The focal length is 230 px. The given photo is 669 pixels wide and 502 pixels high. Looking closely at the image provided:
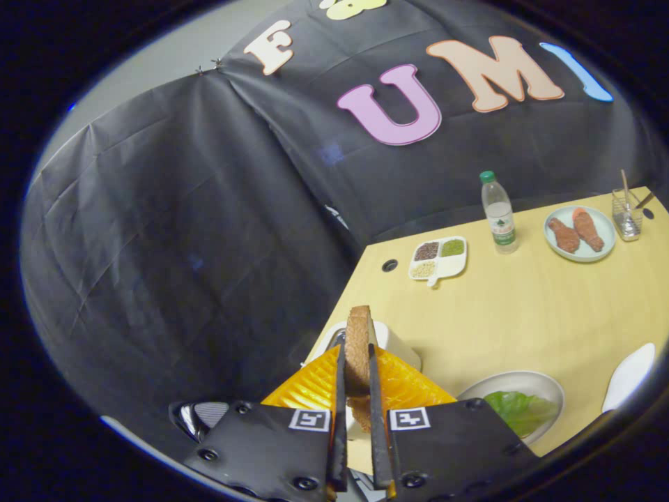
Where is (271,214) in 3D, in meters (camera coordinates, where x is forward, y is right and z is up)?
(0.791, -0.228, 0.150)

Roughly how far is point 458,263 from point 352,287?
0.35 meters

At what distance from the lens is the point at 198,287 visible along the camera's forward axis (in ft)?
2.00

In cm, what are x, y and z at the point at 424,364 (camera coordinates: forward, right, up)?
(35.9, 16.6, -24.7)

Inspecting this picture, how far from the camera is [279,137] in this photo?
2.648ft

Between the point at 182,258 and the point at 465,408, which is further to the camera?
the point at 182,258

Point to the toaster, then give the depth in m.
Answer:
(397, 344), 0.299 m

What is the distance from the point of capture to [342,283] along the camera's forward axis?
95.4 cm

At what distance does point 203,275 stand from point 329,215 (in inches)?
22.26

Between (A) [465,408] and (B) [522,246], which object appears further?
(B) [522,246]

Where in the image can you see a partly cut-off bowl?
(539,383)

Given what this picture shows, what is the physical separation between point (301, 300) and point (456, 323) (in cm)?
57.5

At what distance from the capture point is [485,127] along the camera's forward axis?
49.1 centimetres

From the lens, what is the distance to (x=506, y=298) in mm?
363

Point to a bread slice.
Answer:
(358, 341)

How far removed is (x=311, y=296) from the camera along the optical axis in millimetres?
862

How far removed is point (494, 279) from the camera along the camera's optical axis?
42.3 cm

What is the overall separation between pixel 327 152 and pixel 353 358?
86.8cm

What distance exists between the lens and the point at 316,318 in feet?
2.82

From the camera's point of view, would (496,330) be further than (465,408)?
Yes
